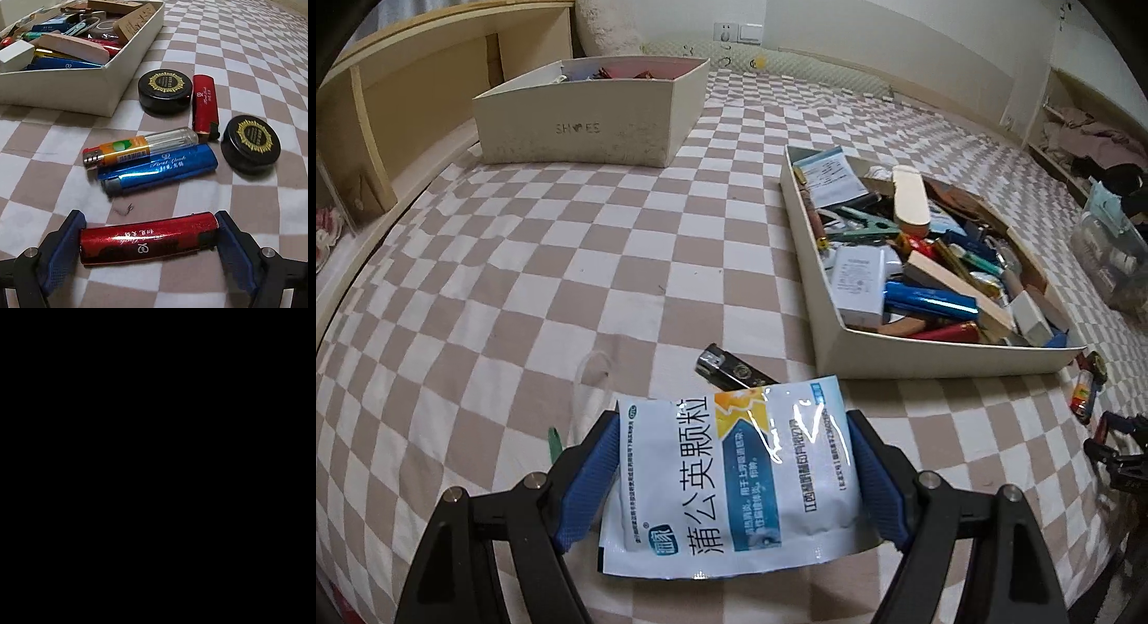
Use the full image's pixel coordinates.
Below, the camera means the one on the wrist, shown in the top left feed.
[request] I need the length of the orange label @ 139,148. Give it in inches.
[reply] 1.1 inches.
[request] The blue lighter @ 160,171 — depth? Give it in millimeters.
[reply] 122 millimeters.
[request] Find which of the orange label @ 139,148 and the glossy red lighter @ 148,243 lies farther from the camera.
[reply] The orange label.
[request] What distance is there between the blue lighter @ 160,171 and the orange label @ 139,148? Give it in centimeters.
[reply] 2.1 centimeters.
